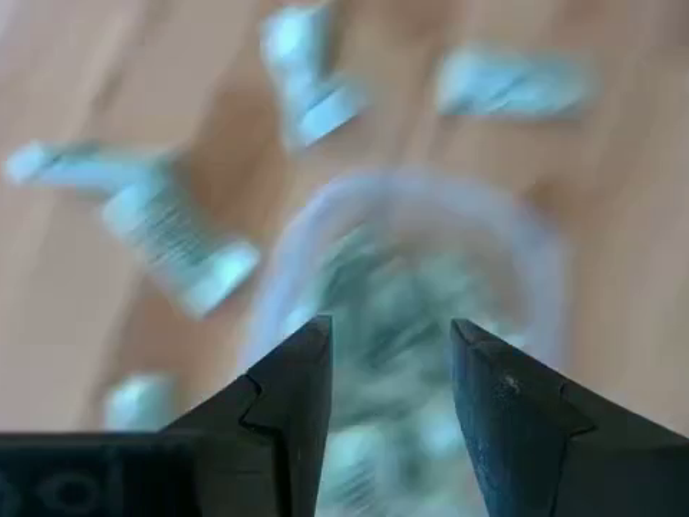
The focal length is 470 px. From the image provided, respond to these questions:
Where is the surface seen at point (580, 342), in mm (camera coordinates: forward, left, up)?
(206, -106, -38)

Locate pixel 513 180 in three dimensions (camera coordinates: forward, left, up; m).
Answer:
(0.208, -0.076, 0.035)

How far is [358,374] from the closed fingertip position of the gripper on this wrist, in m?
0.09

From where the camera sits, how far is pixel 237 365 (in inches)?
7.64

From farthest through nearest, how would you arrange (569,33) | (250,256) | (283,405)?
1. (569,33)
2. (250,256)
3. (283,405)

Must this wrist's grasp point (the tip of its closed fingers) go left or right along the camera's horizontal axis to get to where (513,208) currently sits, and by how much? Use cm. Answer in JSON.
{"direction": "right", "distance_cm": 6.3}

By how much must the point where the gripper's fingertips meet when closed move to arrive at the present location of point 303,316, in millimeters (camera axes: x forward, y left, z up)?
(88, 30, -4)

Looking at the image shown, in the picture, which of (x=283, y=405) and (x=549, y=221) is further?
(x=549, y=221)

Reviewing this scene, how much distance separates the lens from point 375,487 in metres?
0.18

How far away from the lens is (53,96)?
0.639ft

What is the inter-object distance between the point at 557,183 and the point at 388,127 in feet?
0.27

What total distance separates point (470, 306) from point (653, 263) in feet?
0.30

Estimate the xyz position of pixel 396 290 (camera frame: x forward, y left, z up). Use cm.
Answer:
(19.2, -2.2, -1.3)

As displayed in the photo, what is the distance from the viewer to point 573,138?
0.21m

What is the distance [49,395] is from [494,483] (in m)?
0.18

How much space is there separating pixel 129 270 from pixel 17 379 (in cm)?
6.1

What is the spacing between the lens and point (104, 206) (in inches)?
7.61

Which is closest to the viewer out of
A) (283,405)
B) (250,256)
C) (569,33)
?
(283,405)

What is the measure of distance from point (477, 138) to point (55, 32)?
0.609 ft

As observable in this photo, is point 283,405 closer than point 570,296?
Yes

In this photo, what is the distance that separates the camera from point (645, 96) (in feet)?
0.70

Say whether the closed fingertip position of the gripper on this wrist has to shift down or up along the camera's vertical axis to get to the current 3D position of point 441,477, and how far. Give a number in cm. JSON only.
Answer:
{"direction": "down", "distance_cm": 7.4}

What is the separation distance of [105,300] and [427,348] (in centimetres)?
13.5

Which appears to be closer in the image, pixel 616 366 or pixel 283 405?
pixel 283 405

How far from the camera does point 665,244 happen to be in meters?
0.21

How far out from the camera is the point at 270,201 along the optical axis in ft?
0.65

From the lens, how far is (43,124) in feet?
0.64
